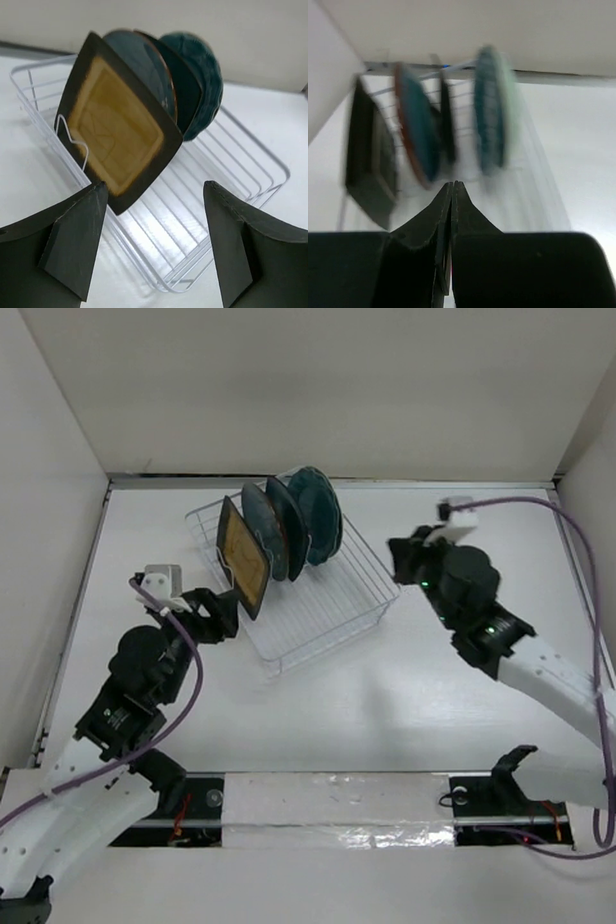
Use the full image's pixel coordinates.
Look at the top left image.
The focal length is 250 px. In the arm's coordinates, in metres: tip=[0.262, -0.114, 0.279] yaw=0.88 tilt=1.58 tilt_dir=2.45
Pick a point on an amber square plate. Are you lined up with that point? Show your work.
Amber square plate: pixel (117, 135)
Where the gripper would land if it went straight down: (102, 286)
Offset right in the image: about -0.018 m (measured in the arm's xy plane; from this camera angle, the point appears right of the landing spot)
Offset up in the image: about 0.155 m
Image right, in the arm's axes = (cos(yaw), sin(yaw)) = (cos(0.88), sin(0.88)) = (0.637, 0.771)
Image up, in the arm's axes = (-sin(yaw), cos(yaw)) = (-0.771, 0.637)
Move = offset right * image right + offset up * image up = -0.018 * (0.637, 0.771) + 0.155 * (-0.771, 0.637) = (-0.131, 0.085) m
Target = tip + move = (0.262, -0.114) + (-0.131, 0.085) = (0.131, -0.029) m
Length of the move = sqrt((-0.131)^2 + 0.085^2) = 0.156 m
Lined up (within 0.02 m)? 0.156 >= 0.02, so no
